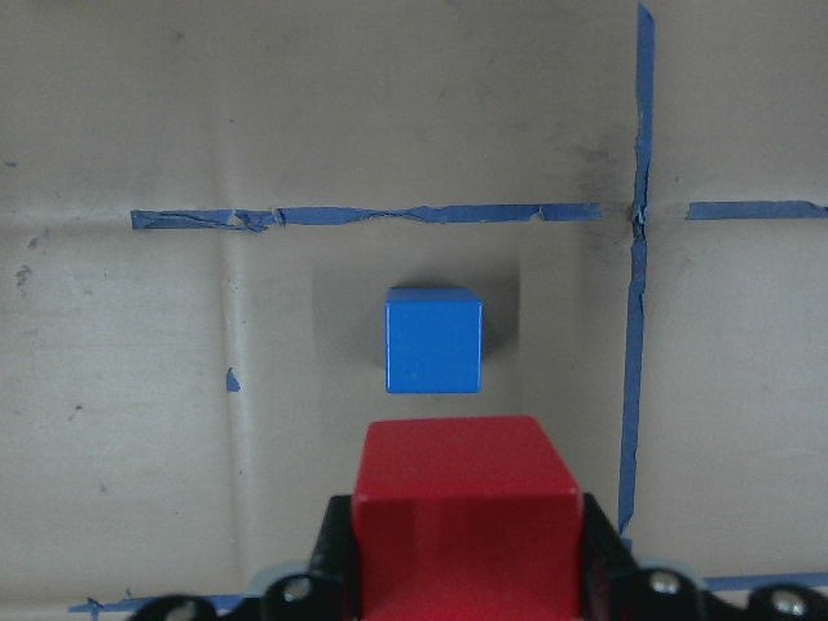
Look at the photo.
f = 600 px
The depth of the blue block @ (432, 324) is 0.30 meters.
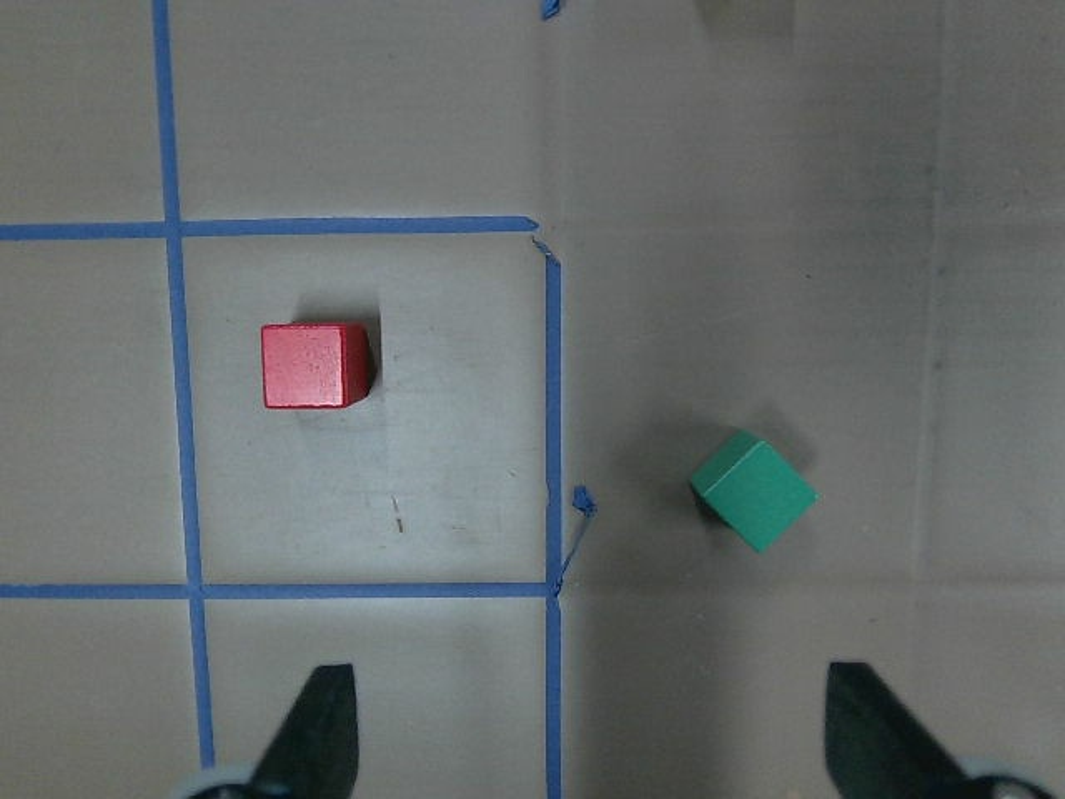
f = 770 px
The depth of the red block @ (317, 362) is 0.44 meters.
